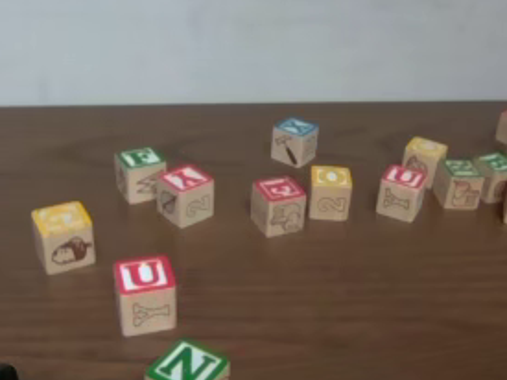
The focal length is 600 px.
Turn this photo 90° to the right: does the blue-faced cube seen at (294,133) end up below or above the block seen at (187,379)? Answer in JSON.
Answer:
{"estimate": "below"}
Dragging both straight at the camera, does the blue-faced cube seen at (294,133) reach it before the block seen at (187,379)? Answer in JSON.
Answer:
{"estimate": "no"}
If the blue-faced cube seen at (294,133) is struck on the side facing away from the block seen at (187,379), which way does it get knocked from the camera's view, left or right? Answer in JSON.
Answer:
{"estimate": "left"}
